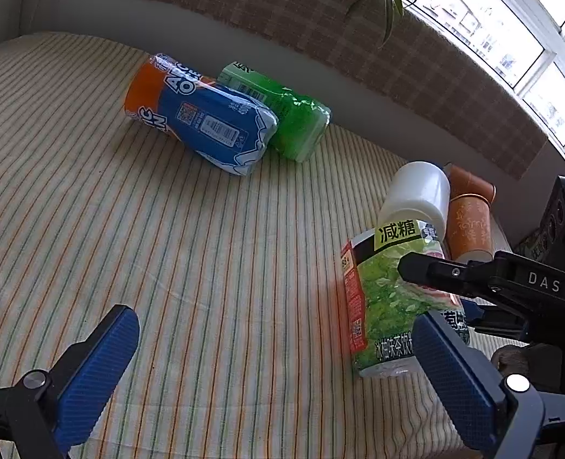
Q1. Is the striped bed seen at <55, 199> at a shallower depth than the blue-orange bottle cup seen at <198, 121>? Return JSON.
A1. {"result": true}

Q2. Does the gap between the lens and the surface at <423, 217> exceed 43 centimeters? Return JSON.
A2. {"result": false}

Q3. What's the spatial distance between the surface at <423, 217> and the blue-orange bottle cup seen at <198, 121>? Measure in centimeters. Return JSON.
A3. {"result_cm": 21.6}

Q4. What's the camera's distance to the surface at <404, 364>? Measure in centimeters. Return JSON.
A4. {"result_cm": 18.9}

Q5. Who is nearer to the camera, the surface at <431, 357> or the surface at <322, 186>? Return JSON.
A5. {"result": "surface at <431, 357>"}

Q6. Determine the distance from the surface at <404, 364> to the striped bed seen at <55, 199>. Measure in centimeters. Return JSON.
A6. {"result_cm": 25.8}

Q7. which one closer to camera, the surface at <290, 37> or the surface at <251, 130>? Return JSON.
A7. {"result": "surface at <251, 130>"}

